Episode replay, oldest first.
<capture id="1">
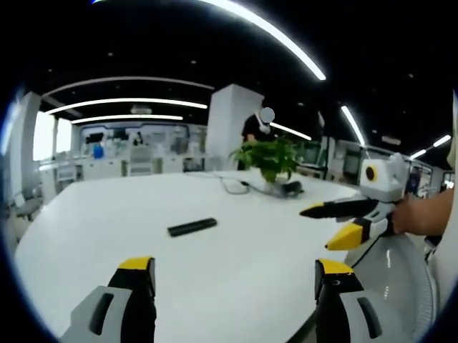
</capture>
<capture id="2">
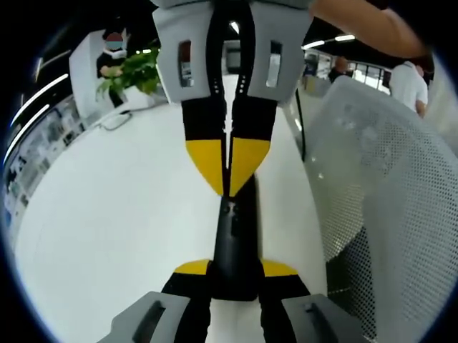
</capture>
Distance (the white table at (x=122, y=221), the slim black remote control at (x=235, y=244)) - 15.1 cm
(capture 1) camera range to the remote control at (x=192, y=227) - 39.9 cm
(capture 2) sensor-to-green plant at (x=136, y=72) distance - 35.8 cm
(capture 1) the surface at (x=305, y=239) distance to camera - 39.7 cm
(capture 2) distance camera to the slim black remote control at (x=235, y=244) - 12.5 cm
